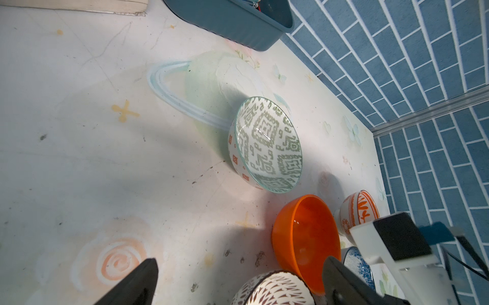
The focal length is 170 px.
Could you estimate how far the grey-green geometric bowl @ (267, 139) is from the camera? Reply in plain English.
262 mm or so.
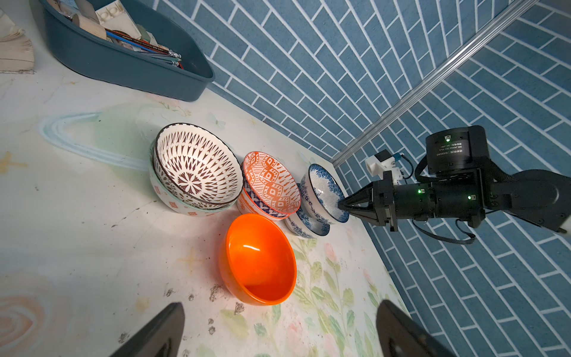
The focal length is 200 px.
Could you estimate how far the white lattice bowl @ (195, 162) is from the camera? Reply in plain English.
292 mm or so.
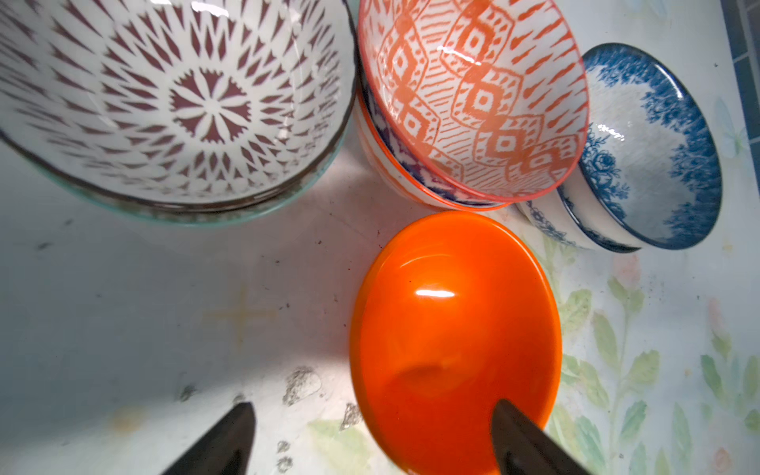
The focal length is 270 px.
Could you estimate how far the white lattice bowl @ (175, 104) is from the camera? Reply in plain English.
120 mm or so.
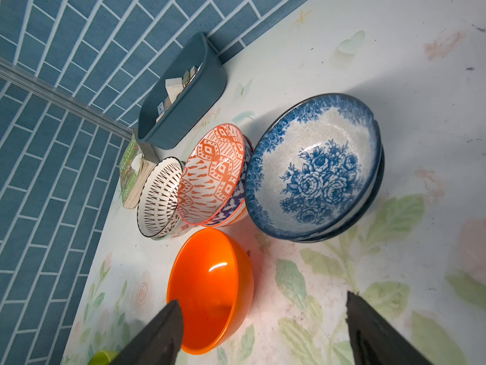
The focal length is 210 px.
Could you estimate how far the plain orange bowl @ (211, 285) is from the camera? Reply in plain English.
259 mm or so.
